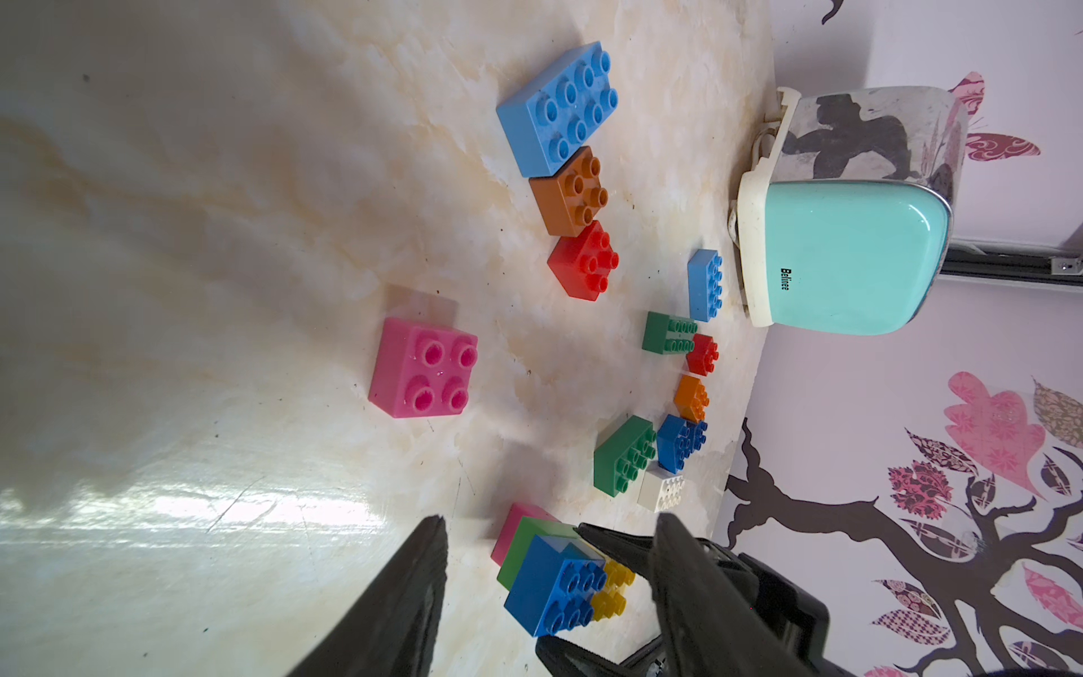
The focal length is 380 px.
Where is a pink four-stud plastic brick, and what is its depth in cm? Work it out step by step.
Location: (421, 369)
Endpoints: (375, 363), (469, 383)
Apparent size = √((469 - 375)² + (383 - 363)²) = 96 px
Physical size ≈ 3.5 cm
Depth = focal length × physical size / apparent size = 380 × 3.5 / 96 = 13.9 cm
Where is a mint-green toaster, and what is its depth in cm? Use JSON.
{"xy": [844, 257], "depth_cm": 41.6}
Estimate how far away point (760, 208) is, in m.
0.412
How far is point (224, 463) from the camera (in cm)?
11.2
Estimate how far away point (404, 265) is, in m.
0.144
